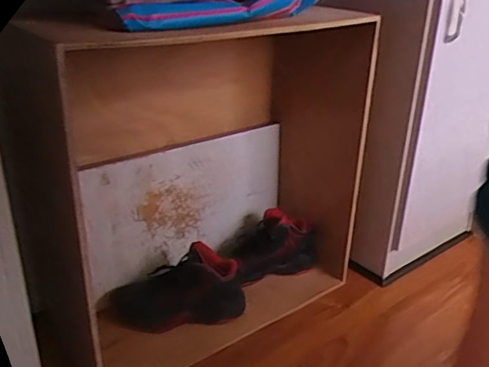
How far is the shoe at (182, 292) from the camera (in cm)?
103.5
